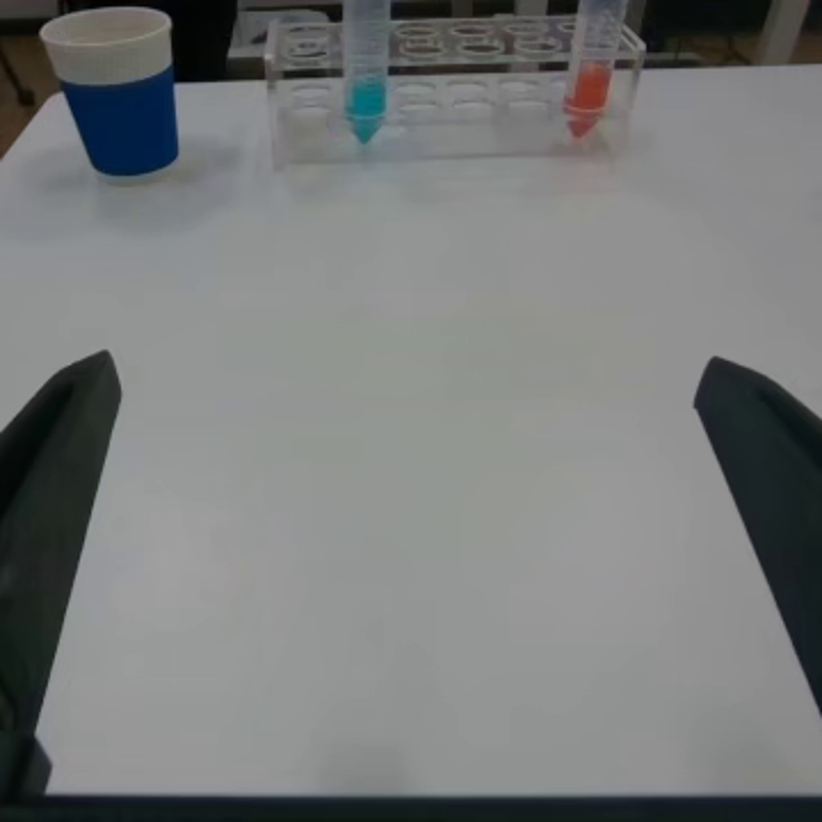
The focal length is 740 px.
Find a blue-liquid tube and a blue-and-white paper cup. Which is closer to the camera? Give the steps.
Blue-liquid tube: pixel (366, 90), depth ≈ 47.3 cm
Blue-and-white paper cup: pixel (101, 76), depth ≈ 42.8 cm
Compare the depths: 42.8 < 47.3
Closer: blue-and-white paper cup
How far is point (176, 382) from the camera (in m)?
0.341
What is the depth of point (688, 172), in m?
0.483
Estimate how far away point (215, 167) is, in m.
0.498
